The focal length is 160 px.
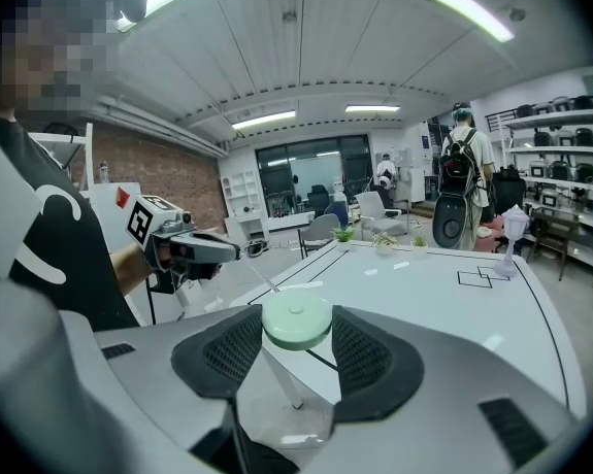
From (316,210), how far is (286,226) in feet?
6.240

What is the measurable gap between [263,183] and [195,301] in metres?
3.631

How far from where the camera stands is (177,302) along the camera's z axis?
1.444 metres

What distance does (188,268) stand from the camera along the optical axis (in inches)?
9.70

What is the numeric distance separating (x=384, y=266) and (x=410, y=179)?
4922 mm

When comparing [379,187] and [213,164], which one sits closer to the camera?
[379,187]

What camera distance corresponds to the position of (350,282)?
0.439m

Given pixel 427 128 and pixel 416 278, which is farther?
pixel 427 128

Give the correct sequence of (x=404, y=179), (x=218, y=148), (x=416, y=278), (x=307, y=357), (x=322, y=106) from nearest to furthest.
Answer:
(x=307, y=357) < (x=416, y=278) < (x=322, y=106) < (x=218, y=148) < (x=404, y=179)

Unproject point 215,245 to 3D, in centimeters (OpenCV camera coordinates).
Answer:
(-12.1, 1.4, 21.6)

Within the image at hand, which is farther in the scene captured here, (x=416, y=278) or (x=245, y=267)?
(x=245, y=267)

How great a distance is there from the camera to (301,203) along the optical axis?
15.245 feet

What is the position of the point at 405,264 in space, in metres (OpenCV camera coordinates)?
(0.364, 0.094, 0.455)

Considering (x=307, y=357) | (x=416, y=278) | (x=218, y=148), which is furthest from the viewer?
(x=218, y=148)

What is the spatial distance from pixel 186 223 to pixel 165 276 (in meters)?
0.100

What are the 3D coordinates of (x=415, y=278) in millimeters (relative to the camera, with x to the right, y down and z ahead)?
(339, 123, 377)

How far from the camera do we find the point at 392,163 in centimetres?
338.8

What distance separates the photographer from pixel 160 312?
3.822 feet

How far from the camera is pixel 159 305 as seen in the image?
1.172 meters

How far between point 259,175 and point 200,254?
15.127 ft

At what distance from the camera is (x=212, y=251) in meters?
0.211

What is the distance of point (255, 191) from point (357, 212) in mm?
2918

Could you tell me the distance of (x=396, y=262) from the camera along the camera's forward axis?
18.94 inches
